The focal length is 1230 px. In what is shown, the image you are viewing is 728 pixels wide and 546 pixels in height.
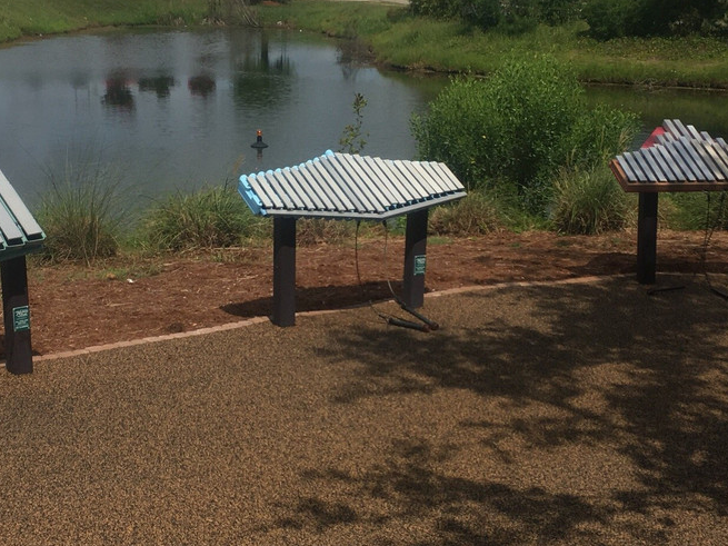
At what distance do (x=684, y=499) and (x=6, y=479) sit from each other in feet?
10.1

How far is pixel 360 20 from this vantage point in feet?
196

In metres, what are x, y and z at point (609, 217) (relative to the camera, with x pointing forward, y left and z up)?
(12.22, -2.42, 0.55)

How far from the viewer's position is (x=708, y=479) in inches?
227

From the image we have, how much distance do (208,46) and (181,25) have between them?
44.7 feet

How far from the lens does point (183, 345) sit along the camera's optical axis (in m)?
7.68

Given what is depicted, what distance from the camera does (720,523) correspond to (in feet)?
17.3

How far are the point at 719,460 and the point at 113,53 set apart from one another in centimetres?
4332

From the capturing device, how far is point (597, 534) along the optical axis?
5.14 meters

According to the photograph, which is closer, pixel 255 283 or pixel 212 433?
pixel 212 433

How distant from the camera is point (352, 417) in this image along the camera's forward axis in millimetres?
6495

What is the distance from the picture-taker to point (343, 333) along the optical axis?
8.03 meters

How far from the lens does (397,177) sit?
27.2ft

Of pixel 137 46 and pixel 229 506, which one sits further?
pixel 137 46

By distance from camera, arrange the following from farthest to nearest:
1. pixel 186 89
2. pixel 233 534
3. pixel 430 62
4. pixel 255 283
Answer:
pixel 430 62 → pixel 186 89 → pixel 255 283 → pixel 233 534

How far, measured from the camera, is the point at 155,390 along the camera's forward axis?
22.5ft

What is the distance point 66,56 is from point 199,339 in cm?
3910

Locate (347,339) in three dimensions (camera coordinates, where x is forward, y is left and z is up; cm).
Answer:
(788, 11, -43)

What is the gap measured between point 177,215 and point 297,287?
7.51ft

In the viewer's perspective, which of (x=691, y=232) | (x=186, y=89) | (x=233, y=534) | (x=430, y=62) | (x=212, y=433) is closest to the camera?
(x=233, y=534)

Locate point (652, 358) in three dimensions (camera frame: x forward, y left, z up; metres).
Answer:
(7.59, -1.77, -0.52)

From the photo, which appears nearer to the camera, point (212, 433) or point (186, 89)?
point (212, 433)

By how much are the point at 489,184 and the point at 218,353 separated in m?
8.15
